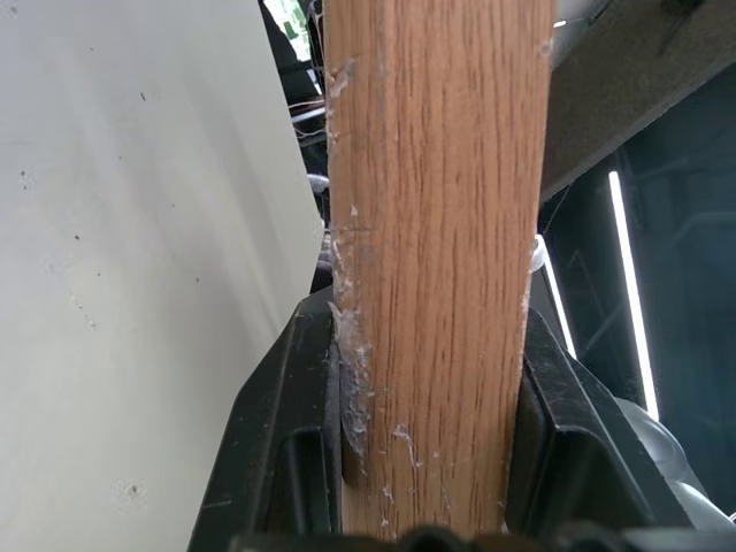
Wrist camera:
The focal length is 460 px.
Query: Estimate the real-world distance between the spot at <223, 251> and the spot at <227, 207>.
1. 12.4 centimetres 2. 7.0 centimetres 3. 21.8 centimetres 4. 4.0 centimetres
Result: 4. 4.0 centimetres
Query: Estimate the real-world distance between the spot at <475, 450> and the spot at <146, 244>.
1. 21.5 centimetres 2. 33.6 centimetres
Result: 1. 21.5 centimetres
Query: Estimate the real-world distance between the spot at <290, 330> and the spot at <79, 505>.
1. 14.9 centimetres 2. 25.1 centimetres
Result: 1. 14.9 centimetres
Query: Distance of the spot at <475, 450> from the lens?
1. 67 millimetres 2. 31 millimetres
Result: 1. 67 millimetres
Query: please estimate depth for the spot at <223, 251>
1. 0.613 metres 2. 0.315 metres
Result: 2. 0.315 metres
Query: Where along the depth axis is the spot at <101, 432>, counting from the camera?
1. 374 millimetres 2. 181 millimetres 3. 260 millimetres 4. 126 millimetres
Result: 2. 181 millimetres
